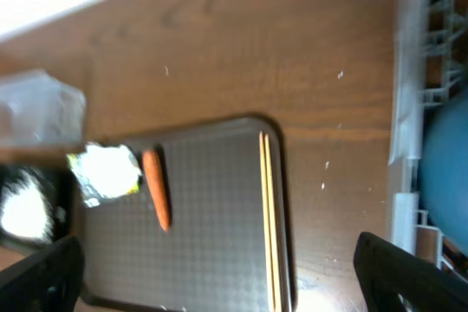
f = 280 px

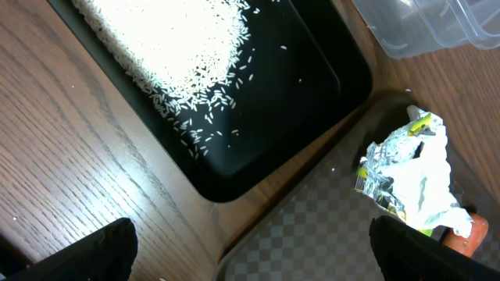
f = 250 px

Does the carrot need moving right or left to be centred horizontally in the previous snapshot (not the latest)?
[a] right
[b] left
a

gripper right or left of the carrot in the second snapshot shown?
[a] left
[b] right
a

